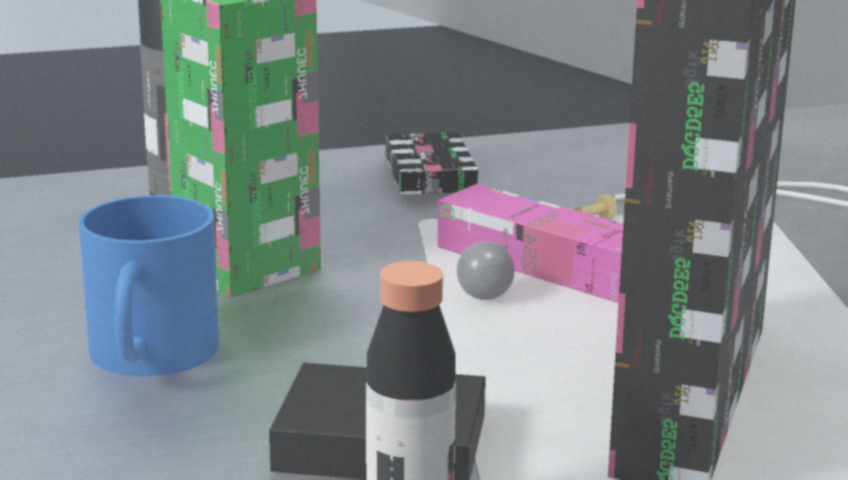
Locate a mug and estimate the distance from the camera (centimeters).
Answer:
(150, 284), 90.3 centimeters

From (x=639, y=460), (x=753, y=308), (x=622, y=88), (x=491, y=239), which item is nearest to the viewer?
(x=639, y=460)

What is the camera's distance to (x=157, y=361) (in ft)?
3.024

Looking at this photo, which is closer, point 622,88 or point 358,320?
point 358,320

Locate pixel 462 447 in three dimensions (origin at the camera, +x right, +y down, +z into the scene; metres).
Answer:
(0.020, 0.109, 0.795)

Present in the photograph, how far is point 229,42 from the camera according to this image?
3.196 feet

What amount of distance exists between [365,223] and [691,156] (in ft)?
1.533

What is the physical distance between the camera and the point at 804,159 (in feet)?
4.348

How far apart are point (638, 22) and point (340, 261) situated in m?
0.426

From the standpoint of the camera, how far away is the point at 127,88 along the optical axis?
483.6 centimetres

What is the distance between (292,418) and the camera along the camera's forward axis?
2.687 feet

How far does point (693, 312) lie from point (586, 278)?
0.909ft

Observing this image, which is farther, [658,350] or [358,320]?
[358,320]

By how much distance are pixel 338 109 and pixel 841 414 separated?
382.4 cm

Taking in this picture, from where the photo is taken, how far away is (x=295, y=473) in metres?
0.815

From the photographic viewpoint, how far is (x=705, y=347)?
77.0 cm

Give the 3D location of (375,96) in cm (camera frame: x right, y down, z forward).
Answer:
(-15.3, -45.2, 477.9)

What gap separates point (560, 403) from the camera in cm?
89.5
